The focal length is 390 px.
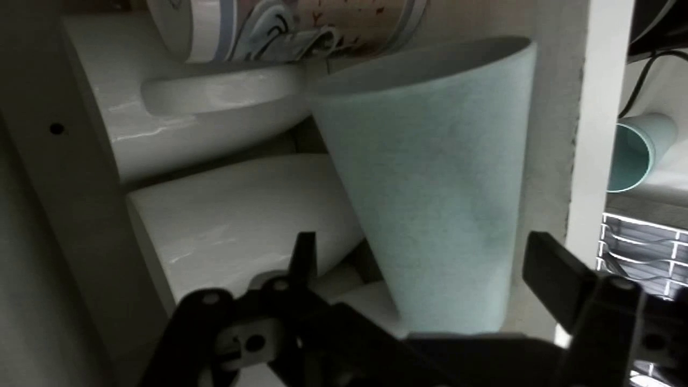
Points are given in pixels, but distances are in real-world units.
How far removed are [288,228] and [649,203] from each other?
0.561 meters

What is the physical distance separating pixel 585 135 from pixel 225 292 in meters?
0.150

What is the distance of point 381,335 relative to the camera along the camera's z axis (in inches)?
3.41

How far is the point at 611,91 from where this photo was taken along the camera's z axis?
0.543 feet

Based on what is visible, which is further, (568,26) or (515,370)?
(568,26)

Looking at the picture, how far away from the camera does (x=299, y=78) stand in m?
0.220

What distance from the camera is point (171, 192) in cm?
21.4

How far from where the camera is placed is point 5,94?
0.929ft

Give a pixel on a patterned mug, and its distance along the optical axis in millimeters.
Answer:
(322, 27), 176 millimeters

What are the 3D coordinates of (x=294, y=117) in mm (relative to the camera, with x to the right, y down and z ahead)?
(-39, -57, 288)

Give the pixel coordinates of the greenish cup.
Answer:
[441,188]

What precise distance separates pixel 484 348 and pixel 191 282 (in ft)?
0.508

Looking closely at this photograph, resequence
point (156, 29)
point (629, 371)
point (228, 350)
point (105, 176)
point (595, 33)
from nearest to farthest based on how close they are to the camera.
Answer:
1. point (629, 371)
2. point (228, 350)
3. point (595, 33)
4. point (156, 29)
5. point (105, 176)

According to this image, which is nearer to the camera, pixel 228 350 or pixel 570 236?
pixel 228 350

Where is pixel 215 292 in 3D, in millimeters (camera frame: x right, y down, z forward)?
(-36, 26, 109)

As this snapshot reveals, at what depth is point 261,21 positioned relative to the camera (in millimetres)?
160

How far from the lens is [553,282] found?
5.43 inches

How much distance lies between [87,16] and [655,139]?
56.5cm

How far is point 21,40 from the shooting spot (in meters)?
0.278
